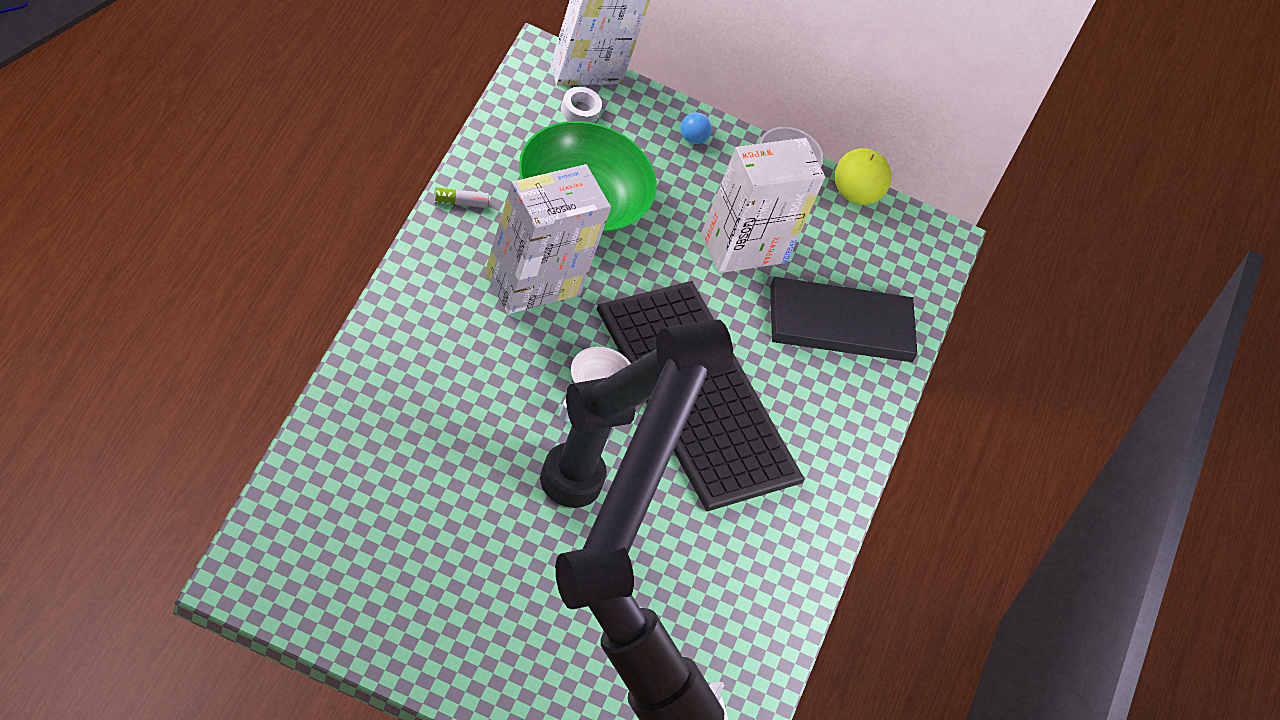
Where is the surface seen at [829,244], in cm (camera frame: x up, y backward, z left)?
(14.5, -329.3, -23.9)

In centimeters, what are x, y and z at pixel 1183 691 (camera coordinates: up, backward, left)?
(-50.3, -397.2, -82.5)

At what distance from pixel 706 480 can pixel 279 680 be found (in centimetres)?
89.7

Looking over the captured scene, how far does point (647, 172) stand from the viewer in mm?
3239

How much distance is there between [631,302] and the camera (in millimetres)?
3143

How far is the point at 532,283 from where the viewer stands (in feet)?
10.099

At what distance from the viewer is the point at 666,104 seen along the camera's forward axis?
3.369m

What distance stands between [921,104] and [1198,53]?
1.280 metres

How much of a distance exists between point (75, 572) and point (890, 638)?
1195 millimetres

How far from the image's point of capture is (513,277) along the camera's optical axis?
10.065ft

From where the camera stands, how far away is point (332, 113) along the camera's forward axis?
13.952 feet

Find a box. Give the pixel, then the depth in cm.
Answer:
(547, 238), 301.1 cm

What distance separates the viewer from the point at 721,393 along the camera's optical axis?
3094 millimetres

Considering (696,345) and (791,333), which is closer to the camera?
(696,345)

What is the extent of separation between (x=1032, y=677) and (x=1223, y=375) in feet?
1.735

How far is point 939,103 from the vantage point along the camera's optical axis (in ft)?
12.162

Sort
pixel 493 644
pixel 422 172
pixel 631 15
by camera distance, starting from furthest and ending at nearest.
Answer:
pixel 422 172 → pixel 631 15 → pixel 493 644

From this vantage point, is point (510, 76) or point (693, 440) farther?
point (510, 76)
